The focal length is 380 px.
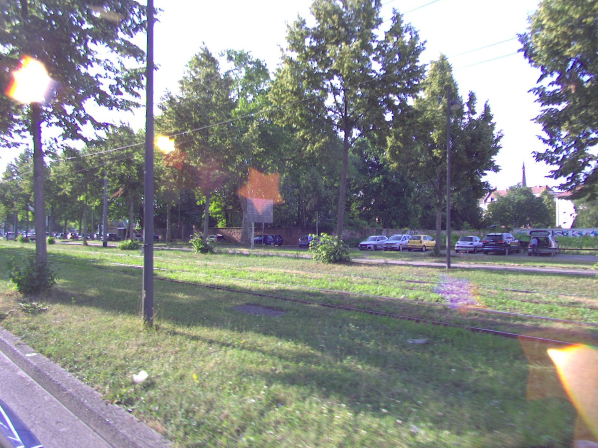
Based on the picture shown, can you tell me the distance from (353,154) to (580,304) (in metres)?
12.9

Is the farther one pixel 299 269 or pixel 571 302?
pixel 299 269

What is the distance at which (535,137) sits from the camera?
21.3m

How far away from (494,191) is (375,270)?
545 inches

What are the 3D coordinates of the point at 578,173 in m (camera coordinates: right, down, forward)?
(14.74, -2.61, 19.89)

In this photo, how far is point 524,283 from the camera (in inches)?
413

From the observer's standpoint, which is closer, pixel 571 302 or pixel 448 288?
pixel 571 302

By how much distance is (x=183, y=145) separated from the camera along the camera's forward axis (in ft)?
74.6

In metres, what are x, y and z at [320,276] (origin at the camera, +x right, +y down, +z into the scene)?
(0.71, 1.67, 12.53)

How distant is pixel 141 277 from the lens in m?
12.3

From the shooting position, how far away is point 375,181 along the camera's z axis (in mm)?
66902

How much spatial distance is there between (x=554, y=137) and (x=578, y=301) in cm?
1640

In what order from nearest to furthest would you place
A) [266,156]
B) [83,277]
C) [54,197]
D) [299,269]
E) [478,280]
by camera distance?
[478,280]
[83,277]
[299,269]
[266,156]
[54,197]

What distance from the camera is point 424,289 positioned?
9489 millimetres

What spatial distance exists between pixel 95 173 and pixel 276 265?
25.9 m

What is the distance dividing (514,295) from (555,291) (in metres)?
1.27

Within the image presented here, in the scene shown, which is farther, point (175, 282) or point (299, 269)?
point (299, 269)

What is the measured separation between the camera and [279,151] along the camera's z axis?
36.9 metres

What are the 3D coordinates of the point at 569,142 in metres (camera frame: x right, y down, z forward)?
(13.42, -3.92, 18.75)

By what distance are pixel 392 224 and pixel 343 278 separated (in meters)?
55.7

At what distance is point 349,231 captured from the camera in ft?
169

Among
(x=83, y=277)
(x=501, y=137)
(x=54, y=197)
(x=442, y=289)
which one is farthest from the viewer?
(x=54, y=197)

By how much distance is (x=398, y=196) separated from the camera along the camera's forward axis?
229 feet
